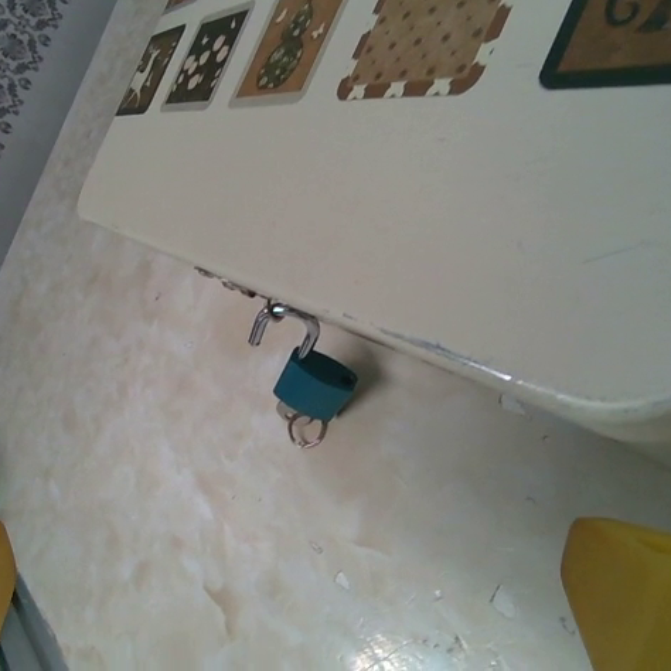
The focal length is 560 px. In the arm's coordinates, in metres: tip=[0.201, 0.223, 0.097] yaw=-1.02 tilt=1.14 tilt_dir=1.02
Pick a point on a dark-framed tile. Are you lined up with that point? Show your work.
Dark-framed tile: pixel (646, 34)
Spot straight below the gripper: (515, 578)
Gap right in the image ≈ 0.071 m
Gap up in the image ≈ 0.063 m
Image right, in the arm's axes = (cos(yaw), sin(yaw)) = (cos(-1.02), sin(-1.02)) = (0.523, -0.852)
Image up, in the arm's axes = (-sin(yaw), cos(yaw)) = (0.852, 0.523)
Move = gap right × image right + gap up × image up = 0.071 × (0.523, -0.852) + 0.063 × (0.852, 0.523) = (0.091, -0.028) m
New position = tip + move = (0.201, 0.223) + (0.091, -0.028) = (0.292, 0.195) m
Length of the move = √(0.091² + (-0.028)²) = 0.095 m
Lined up (within 0.02 m)? 0.095 ≥ 0.02, so no
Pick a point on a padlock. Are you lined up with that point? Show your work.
Padlock: pixel (314, 382)
Spot straight below the gripper: (515, 578)
Gap right in the image ≈ -0.045 m
Gap up in the image ≈ 0.063 m
Image right, in the arm's axes = (cos(yaw), sin(yaw)) = (cos(-1.02), sin(-1.02)) = (0.523, -0.852)
Image up, in the arm's axes = (-sin(yaw), cos(yaw)) = (0.852, 0.523)
Move = gap right × image right + gap up × image up = -0.045 × (0.523, -0.852) + 0.063 × (0.852, 0.523) = (0.030, 0.071) m
New position = tip + move = (0.201, 0.223) + (0.030, 0.071) = (0.231, 0.294) m
Length of the move = √(0.030² + 0.071²) = 0.077 m
Lined up (within 0.02 m)? 0.077 ≥ 0.02, so no
